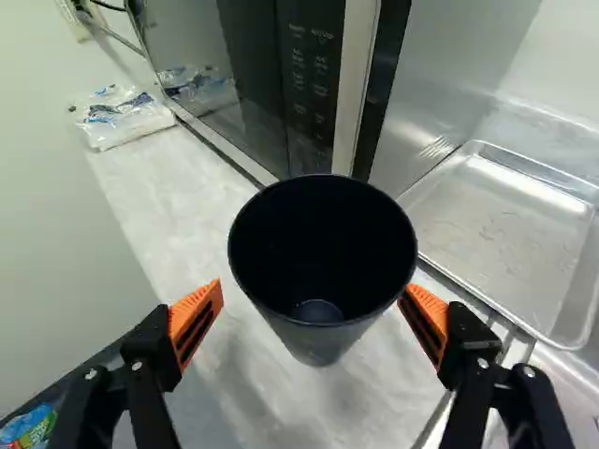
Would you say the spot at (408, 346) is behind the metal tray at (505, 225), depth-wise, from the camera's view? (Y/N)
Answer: N
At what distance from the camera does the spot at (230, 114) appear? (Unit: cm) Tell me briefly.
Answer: In this image, the depth of the spot at (230, 114) is roughly 29.5 centimetres.
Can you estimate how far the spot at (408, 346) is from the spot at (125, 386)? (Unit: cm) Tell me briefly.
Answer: The distance from the spot at (125, 386) to the spot at (408, 346) is 23.4 centimetres.
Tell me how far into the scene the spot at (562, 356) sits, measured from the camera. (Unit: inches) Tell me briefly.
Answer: The z-distance from the camera to the spot at (562, 356) is 8.7 inches.
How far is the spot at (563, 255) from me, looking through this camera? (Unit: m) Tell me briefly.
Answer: From the viewpoint of this photo, the spot at (563, 255) is 0.288 metres away.
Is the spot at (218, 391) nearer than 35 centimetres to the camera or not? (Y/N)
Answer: Y
